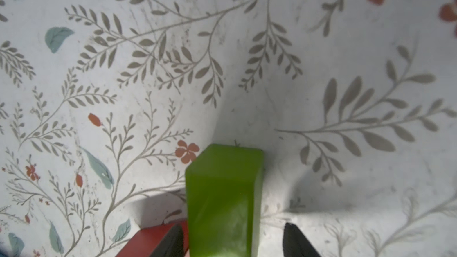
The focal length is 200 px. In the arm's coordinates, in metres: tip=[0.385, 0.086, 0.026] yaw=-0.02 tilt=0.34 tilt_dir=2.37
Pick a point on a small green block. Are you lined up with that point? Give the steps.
Small green block: pixel (222, 219)
Where the gripper would land: (237, 236)
Offset right in the picture ~ -0.002 m
Offset up in the picture ~ 0.018 m
Picture right, in the arm's axes = (cos(yaw), sin(yaw)) = (cos(-0.02), sin(-0.02)) = (1.000, -0.020)
Picture up, in the arm's axes = (-sin(yaw), cos(yaw)) = (0.020, 1.000)
Move = offset right * picture right + offset up * picture up = -0.002 * (1.000, -0.020) + 0.018 * (0.020, 1.000) = (-0.002, 0.018) m
Goal = tip + move = (0.385, 0.086) + (-0.002, 0.018) = (0.383, 0.104) m
Distance to move = sqrt((-0.002)**2 + 0.018**2) = 0.018 m
Lined up (within 0.02 m)? 0.018 < 0.02, so yes
